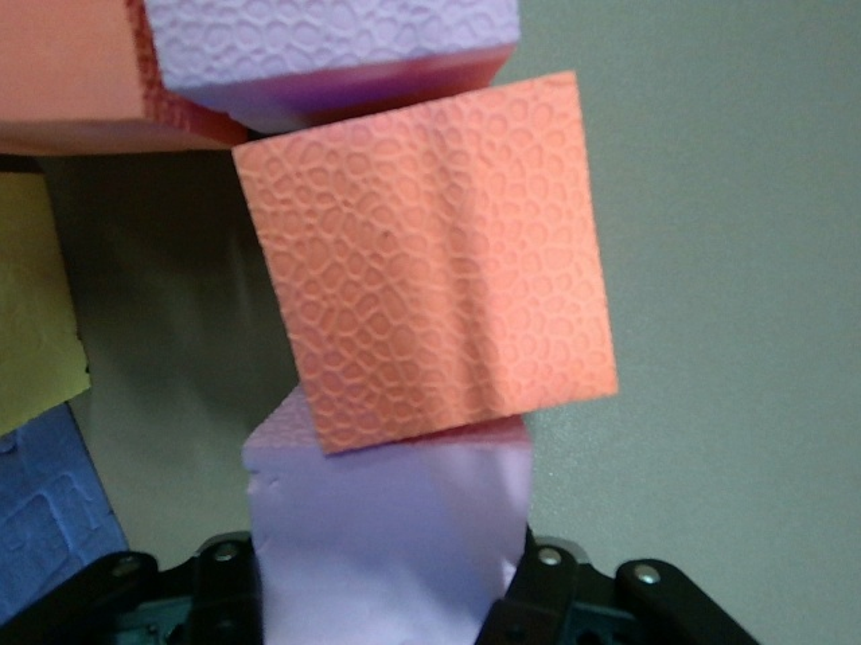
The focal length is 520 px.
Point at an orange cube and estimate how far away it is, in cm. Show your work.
Location: (431, 257)
Edges: (279, 299), (595, 232)
Span in pixels = √((595 − 279)² + (299 − 232)²) = 323 px
Real span ≈ 5.7 cm
Depth = focal length × real span / span in pixels = 520 × 5.7 / 323 = 9.2 cm
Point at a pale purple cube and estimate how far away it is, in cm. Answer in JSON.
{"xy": [392, 531], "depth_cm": 10.8}
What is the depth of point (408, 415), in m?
0.097
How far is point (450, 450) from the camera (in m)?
0.104
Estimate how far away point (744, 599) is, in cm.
18.8
